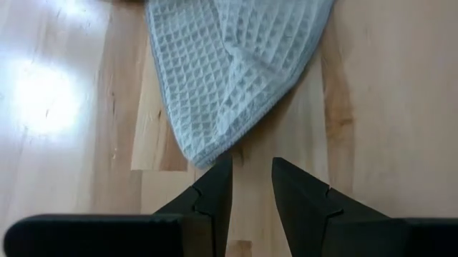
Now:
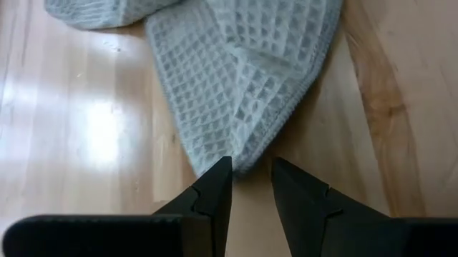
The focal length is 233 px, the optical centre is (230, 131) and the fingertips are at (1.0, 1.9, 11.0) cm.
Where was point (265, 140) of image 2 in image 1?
[247, 125]
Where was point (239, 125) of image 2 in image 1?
[226, 110]
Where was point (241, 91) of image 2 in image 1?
[232, 83]
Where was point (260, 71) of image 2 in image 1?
[251, 70]
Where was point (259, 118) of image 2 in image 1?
[245, 107]
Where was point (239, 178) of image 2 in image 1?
[218, 153]
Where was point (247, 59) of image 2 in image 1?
[242, 58]
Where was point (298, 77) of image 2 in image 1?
[279, 81]
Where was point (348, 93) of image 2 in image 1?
[315, 102]
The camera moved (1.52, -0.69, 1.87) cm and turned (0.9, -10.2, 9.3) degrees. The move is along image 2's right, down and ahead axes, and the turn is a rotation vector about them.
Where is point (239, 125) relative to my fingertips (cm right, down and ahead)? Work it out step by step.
Same point in image 1: (226, 110)
Lens distortion: small
With the camera's turn undone = (226, 110) rotated by (-0.9, 10.2, -9.3) degrees = (264, 111)
Shift in x = 264 - 239 = 25 px
Pixels from centre = 264 - 230 = 34 px
Depth = (focal length · move right - pixels from centre · move ahead) / shift = (233 · 1.52 - 34 · 1.87) / 25 = (354.16 - 63.58) / 25 = 290.58 / 25 = 11.6 cm
Right of the camera = (x - centre x) · depth / focal length = (239 - 230) · 11.6 / 233 = 0.4 cm
Down from the camera = (y - centre y) · depth / focal length = (125 - 131) · 11.6 / 233 = -0.3 cm
Offset = (right, down, depth) - fingertips = (0.4, -0.3, 11.6) - (1.0, 1.9, 11.0) = (-0.6, -2.2, 0.6) cm
Between the fingers? no
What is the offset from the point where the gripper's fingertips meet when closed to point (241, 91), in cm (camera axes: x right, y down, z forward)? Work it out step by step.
Same point in image 1: (232, 83)
Lens distortion: small
With the camera's turn undone = (232, 83) rotated by (-0.9, 10.2, -9.3) degrees = (266, 83)
Shift in x = 266 - 241 = 25 px
Pixels from centre = 266 - 230 = 36 px
Depth = (focal length · move right - pixels from centre · move ahead) / shift = (233 · 1.52 - 36 · 1.87) / 25 = (354.16 - 67.32) / 25 = 286.84 / 25 = 11.5 cm
Right of the camera = (x - centre x) · depth / focal length = (241 - 230) · 11.5 / 233 = 0.5 cm
Down from the camera = (y - centre y) · depth / focal length = (91 - 131) · 11.5 / 233 = -2.0 cm
Offset = (right, down, depth) - fingertips = (0.5, -2.0, 11.5) - (1.0, 1.9, 11.0) = (-0.5, -3.9, 0.5) cm
Between the fingers? no
